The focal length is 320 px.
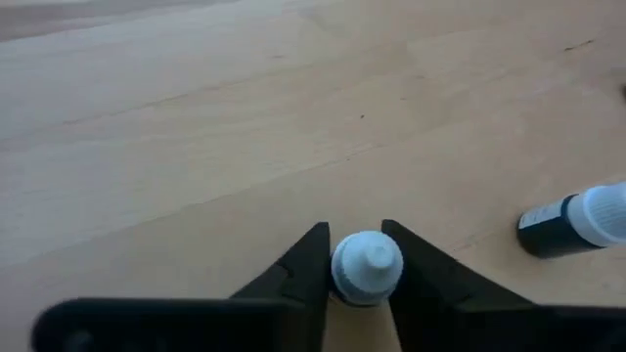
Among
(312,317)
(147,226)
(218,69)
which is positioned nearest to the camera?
(312,317)

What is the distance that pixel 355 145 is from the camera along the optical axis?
132mm

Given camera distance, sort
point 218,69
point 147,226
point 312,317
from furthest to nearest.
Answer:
1. point 218,69
2. point 147,226
3. point 312,317

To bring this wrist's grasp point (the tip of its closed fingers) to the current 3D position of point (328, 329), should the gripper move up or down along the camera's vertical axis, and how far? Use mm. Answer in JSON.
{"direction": "down", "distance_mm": 31}

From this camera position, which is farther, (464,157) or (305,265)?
(464,157)

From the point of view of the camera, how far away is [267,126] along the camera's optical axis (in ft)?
0.43

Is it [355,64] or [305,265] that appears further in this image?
[355,64]

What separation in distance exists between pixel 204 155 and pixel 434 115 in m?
0.10

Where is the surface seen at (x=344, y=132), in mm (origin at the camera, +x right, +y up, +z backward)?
(12, 20, -134)

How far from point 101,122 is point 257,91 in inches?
2.42

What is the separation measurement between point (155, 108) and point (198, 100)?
1.7 cm

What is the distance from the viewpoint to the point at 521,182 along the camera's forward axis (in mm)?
138

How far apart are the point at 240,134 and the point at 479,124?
109 millimetres

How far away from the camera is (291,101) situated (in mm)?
136

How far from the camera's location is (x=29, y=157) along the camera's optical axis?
0.11 meters

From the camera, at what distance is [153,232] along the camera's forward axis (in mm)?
108

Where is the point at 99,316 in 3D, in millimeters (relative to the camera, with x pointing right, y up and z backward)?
(-25, -16, -36)

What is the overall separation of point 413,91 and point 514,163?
0.182ft

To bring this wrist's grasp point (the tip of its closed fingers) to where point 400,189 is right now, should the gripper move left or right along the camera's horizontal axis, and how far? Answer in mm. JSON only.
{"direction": "right", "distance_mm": 24}

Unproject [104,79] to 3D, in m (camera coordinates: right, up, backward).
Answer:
(-0.086, 0.040, -0.127)

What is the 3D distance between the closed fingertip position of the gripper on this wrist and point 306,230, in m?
0.01

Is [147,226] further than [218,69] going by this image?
No

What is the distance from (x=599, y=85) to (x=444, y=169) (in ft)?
0.37

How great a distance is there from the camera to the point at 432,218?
4.93 inches

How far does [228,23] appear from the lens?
5.79 inches

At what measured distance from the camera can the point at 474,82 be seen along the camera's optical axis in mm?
156

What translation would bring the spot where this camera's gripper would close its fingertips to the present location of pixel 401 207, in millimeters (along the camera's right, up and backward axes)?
(24, 8, -15)
